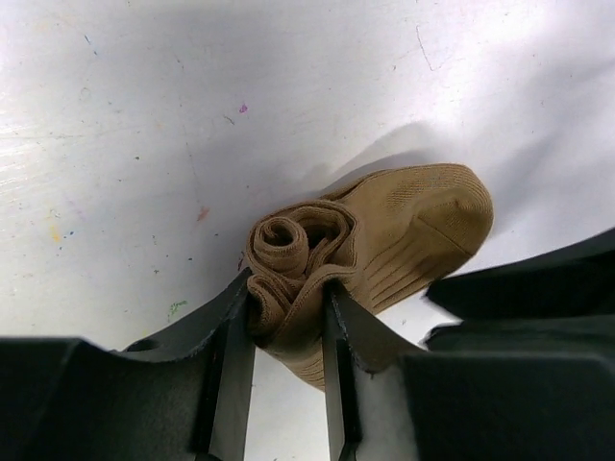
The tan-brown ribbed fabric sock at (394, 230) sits 57 mm from the gripper's fingertips.
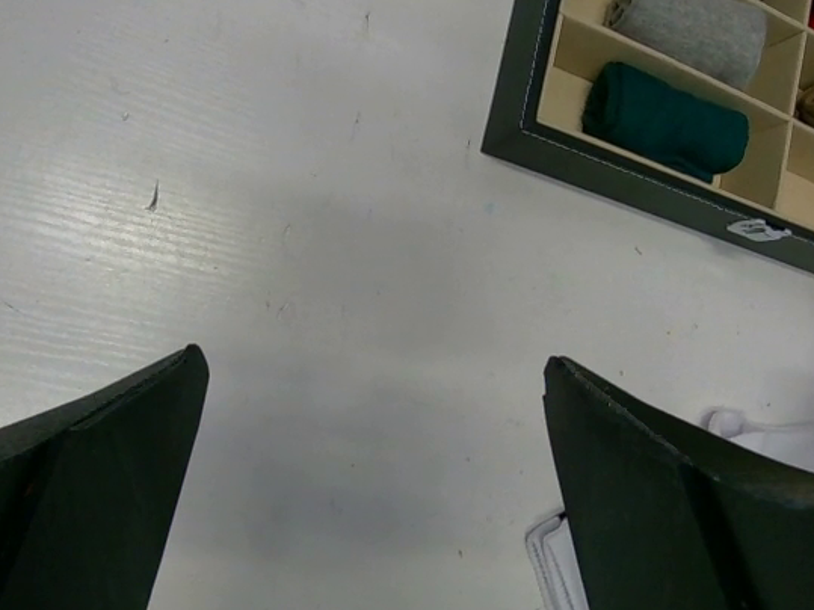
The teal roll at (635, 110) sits 239 mm from the gripper's fingertips.
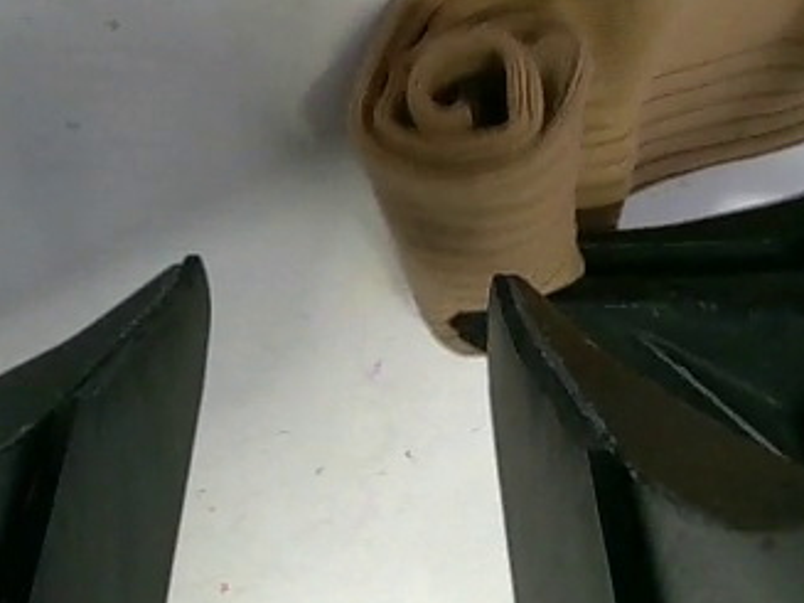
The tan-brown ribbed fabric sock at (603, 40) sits 81 mm from the gripper's fingertips.
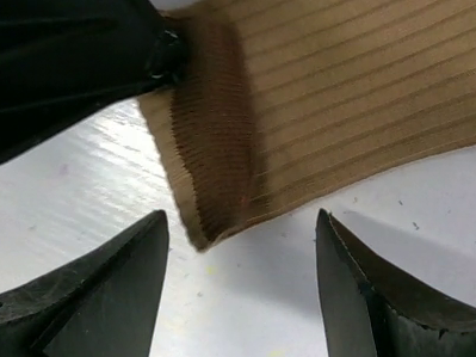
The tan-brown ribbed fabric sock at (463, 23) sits 93 mm from the gripper's fingertips.
